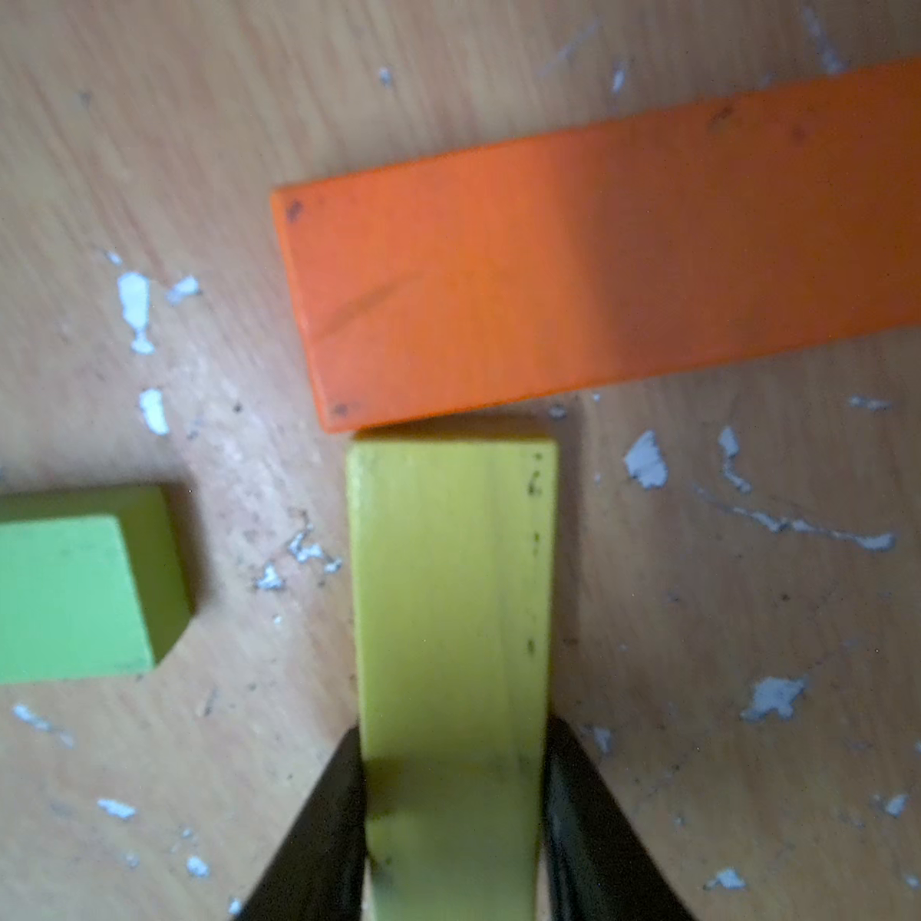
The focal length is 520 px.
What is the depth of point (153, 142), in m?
0.07
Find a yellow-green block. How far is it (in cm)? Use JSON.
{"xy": [22, 586], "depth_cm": 7.6}
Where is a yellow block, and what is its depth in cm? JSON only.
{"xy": [452, 503], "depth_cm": 7.3}
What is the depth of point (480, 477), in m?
0.07
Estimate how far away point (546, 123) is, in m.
0.07
